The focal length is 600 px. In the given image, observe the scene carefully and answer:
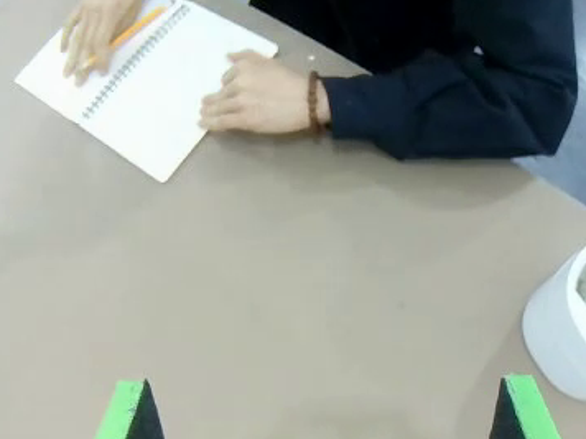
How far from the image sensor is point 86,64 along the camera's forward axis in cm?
67.9

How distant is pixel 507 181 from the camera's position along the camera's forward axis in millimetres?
609

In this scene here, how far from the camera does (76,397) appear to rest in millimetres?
565

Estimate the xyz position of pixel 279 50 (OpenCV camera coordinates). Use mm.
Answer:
(-20, -200, 692)

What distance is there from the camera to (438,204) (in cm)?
60.4

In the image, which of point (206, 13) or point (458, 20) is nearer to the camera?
point (458, 20)

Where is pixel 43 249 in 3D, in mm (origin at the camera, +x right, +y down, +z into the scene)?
(-278, 30, 626)

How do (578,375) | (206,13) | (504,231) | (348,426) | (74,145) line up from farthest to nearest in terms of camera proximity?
(206,13) > (74,145) > (504,231) > (348,426) > (578,375)

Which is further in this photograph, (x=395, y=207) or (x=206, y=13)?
(x=206, y=13)

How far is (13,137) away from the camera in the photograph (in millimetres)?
683

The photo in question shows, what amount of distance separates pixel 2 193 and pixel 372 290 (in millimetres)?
444

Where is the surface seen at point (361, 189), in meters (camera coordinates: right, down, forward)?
(0.070, -0.031, 0.617)

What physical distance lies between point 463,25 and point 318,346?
0.36 m

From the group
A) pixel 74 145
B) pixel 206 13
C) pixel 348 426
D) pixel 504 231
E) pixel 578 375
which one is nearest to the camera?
pixel 578 375

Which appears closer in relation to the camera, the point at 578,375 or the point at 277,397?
the point at 578,375

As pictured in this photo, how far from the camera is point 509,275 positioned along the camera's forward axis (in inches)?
22.46

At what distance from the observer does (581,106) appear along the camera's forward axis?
1639 millimetres

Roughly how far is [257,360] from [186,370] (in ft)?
0.23

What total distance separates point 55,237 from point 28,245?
0.113 ft

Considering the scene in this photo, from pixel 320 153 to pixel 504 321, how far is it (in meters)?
0.26

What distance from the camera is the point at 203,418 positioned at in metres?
0.55

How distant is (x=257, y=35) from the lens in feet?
2.31

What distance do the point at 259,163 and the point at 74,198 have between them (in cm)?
21.2
